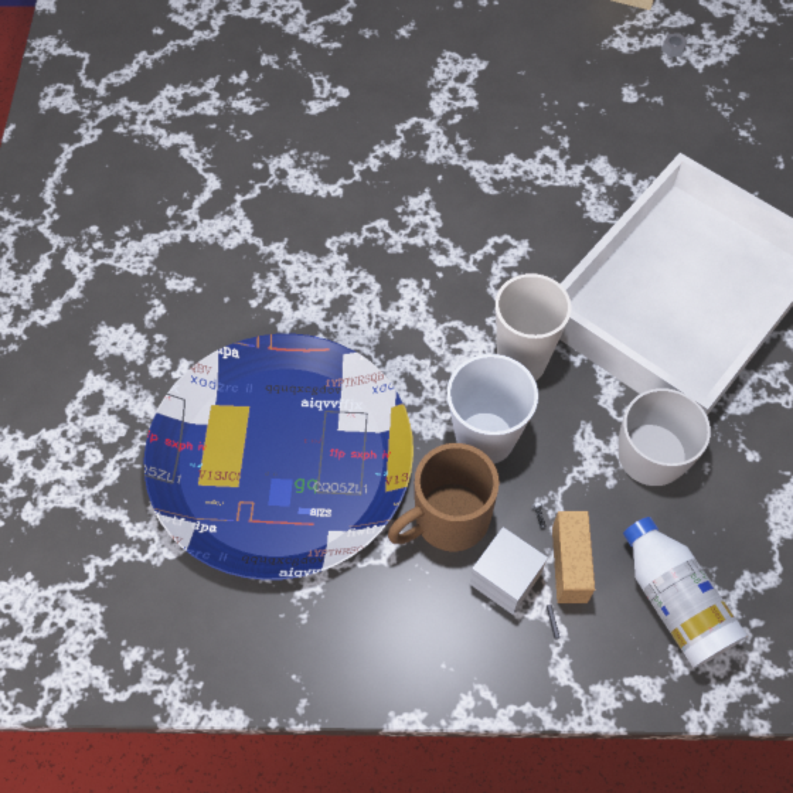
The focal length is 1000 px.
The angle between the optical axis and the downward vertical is 27 degrees.
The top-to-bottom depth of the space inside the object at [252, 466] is 0.02 meters.
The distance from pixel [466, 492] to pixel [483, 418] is 0.08 meters.
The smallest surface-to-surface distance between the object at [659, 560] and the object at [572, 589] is 0.03 meters.
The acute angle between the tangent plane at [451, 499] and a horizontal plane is 0 degrees.
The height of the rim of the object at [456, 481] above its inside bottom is 0.08 meters.
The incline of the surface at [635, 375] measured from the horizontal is 90 degrees.
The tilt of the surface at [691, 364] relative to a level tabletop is 0 degrees.
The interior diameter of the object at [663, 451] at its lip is 0.08 meters.
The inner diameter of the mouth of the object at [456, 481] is 0.07 meters.
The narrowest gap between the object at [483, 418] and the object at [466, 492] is 0.01 meters.
